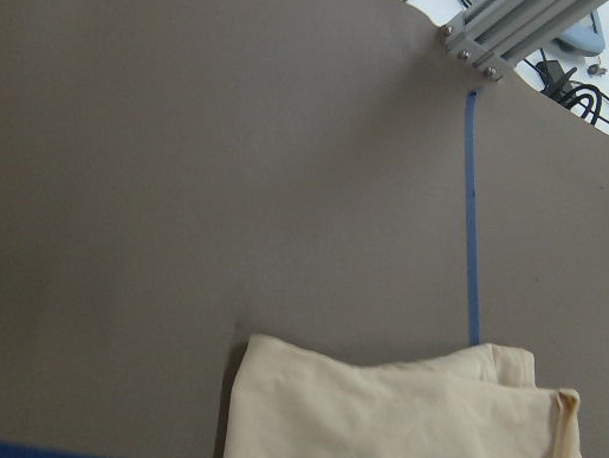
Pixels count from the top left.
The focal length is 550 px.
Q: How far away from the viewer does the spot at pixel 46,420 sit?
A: 23.3 centimetres.
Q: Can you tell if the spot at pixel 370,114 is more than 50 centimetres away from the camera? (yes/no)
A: No.
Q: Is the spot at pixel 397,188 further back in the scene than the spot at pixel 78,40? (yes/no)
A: Yes.
